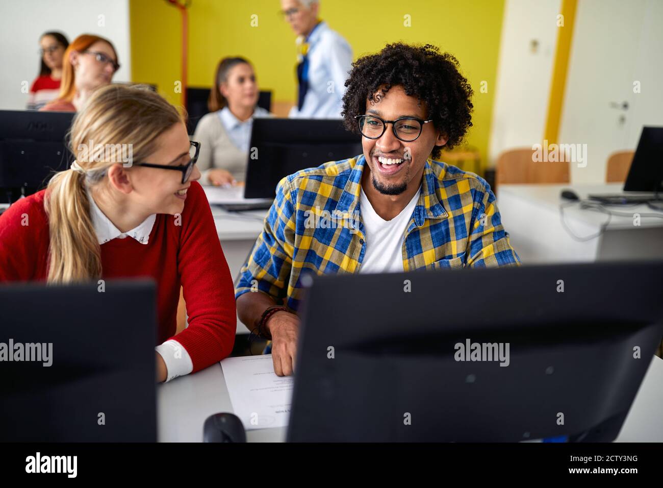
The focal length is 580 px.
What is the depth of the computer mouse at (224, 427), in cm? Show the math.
Edges: (202, 428), (245, 428)
True size ≈ 6.6 cm
Size in pixels = 245 − 202 = 43 px
Depth = focal length × true size / size in pixels = 580 × 6.6 / 43 = 89.0 cm
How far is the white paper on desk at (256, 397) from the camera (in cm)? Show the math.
Edges: (257, 355), (256, 429)
True size ≈ 13.8 cm
Size in pixels = √((257 − 256)² + (429 − 355)²) = 74 px
Depth = focal length × true size / size in pixels = 580 × 13.8 / 74 = 108.2 cm
